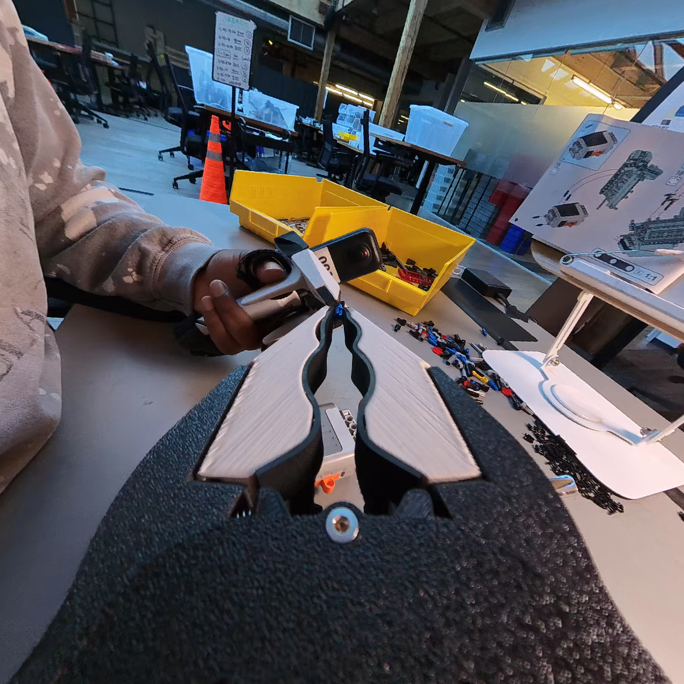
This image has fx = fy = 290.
camera to point <675, 67> distance pls
A. 4793 mm
B. 3126 mm
Answer:
B
From where the camera stands, is point <134, 268> or point <544, 54> closer?
A. point <134, 268>
B. point <544, 54>
Answer:
A
What's the depth to point <209, 481>?
A. 64 mm
B. 6 mm
C. 14 mm
D. 30 mm
Answer:
A
Estimate the camera's range to point <472, 292>.
A. 1582 mm
B. 2444 mm
C. 1024 mm
D. 663 mm
Answer:
D
